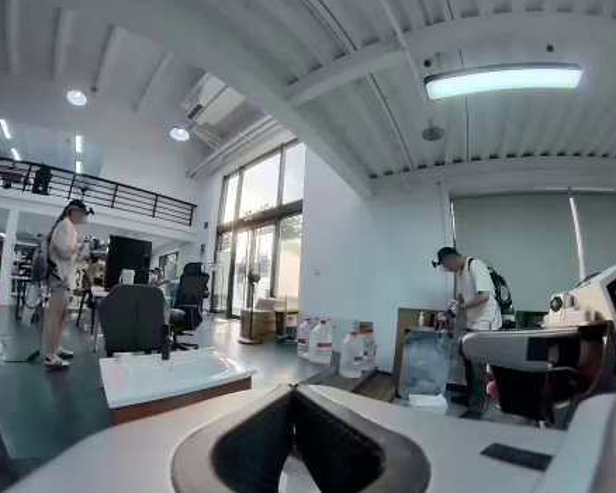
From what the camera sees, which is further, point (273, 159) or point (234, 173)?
point (234, 173)

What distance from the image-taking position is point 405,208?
3.023m

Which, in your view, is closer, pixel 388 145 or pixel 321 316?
pixel 388 145

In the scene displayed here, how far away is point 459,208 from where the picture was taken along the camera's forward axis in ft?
8.938

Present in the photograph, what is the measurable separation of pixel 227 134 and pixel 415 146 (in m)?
5.521

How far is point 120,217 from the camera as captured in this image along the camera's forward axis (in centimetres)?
489.7

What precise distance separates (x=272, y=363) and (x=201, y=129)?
646.4 centimetres

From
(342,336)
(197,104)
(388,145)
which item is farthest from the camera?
(197,104)

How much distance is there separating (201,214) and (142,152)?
9.246ft

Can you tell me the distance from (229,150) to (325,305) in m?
5.248

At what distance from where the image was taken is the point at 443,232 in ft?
8.707

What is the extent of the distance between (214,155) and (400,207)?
5.584m

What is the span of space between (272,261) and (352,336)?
2.812 m

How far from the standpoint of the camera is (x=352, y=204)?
354.7 cm

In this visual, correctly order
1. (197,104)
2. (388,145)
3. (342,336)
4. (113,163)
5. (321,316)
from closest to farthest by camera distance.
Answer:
(388,145) < (342,336) < (321,316) < (197,104) < (113,163)

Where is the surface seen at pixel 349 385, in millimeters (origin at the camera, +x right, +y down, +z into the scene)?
(458, 1431, 1917)

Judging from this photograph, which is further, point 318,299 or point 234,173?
point 234,173

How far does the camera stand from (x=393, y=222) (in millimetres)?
3096

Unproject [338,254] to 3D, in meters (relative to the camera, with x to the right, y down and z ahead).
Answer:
(0.498, 0.134, 3.500)

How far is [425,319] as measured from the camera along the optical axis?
2.441 metres

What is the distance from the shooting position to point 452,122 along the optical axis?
1.961 metres

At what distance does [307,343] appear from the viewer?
8.450ft

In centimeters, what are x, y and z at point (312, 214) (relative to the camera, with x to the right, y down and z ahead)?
(9.4, -60.4, 398.5)
